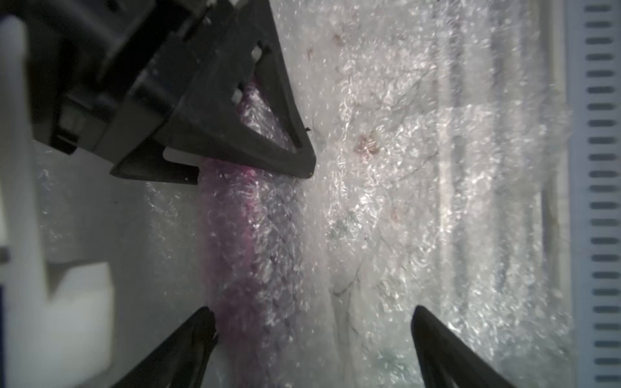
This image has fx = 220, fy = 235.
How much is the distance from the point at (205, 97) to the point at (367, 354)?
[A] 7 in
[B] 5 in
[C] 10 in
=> A
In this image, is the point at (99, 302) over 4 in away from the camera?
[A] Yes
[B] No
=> B
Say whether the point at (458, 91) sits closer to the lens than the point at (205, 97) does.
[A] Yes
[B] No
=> B
